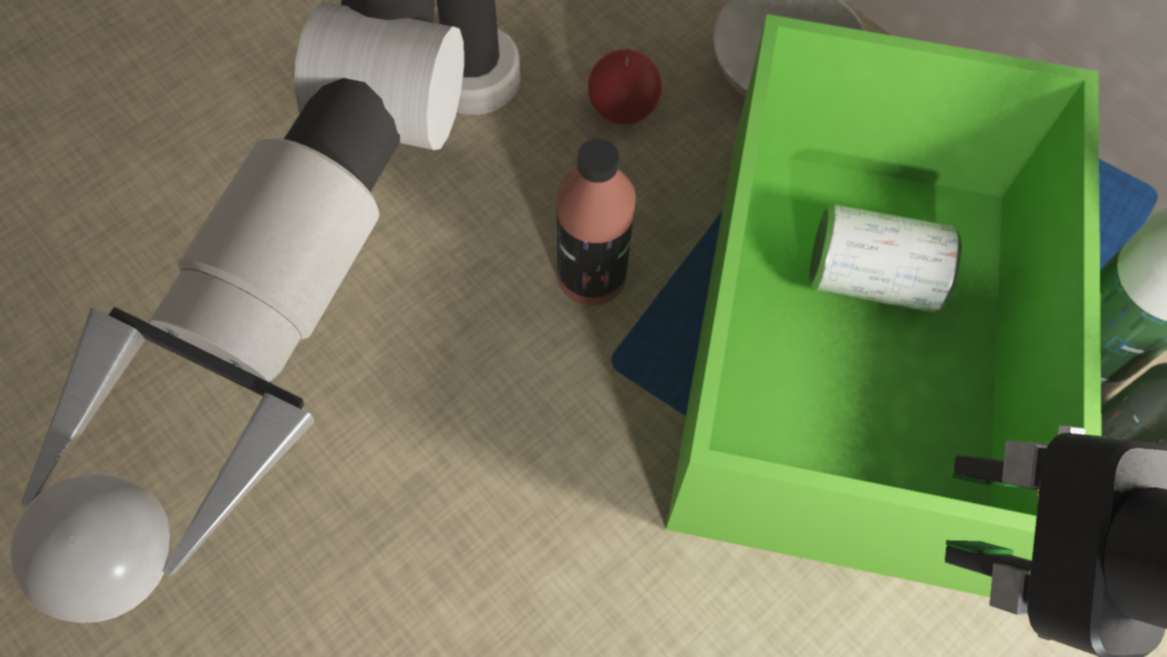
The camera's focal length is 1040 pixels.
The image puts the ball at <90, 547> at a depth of 17.5 in.
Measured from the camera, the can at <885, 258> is 33.4 in away.
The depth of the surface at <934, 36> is 58.7 in.
